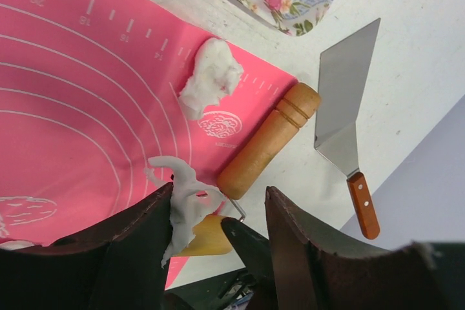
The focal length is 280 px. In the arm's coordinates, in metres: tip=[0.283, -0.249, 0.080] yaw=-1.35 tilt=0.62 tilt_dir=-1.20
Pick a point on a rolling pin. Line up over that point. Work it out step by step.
Rolling pin: pixel (298, 106)
Going straight down, the gripper lands at: (166, 123)
Error right in the picture ≈ 0.102 m
Error up in the picture ≈ -0.013 m, after correcting for the viewing angle (in raw pixels, the point is above the landing spot)
Picture right, in the arm's axes = (cos(yaw), sin(yaw)) = (cos(-1.35), sin(-1.35)) = (0.219, -0.976)
Picture up, in the arm's axes = (-sin(yaw), cos(yaw)) = (0.976, 0.219)
Move = error right · picture right + error up · picture up = 0.102 · (0.219, -0.976) + (-0.013) · (0.976, 0.219) = (0.010, -0.102) m
New position = tip + move = (0.283, -0.249) + (0.010, -0.102) = (0.293, -0.351) m
Distance to move = √(0.010² + (-0.102)²) = 0.102 m
Lined up already (within 0.02 m)? 0.102 ≥ 0.02, so no
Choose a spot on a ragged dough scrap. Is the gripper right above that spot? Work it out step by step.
Ragged dough scrap: pixel (212, 83)
Going straight down, the gripper lands at: (166, 123)
Error right in the picture ≈ 0.031 m
Error up in the picture ≈ 0.025 m
Picture right, in the arm's axes = (cos(yaw), sin(yaw)) = (cos(-1.35), sin(-1.35)) = (0.219, -0.976)
Picture up, in the arm's axes = (-sin(yaw), cos(yaw)) = (0.976, 0.219)
Move = error right · picture right + error up · picture up = 0.031 · (0.219, -0.976) + 0.025 · (0.976, 0.219) = (0.031, -0.025) m
New position = tip + move = (0.283, -0.249) + (0.031, -0.025) = (0.314, -0.274) m
Distance to move = √(0.031² + (-0.025)²) = 0.040 m
Lined up (within 0.02 m)? 0.040 ≥ 0.02, so no
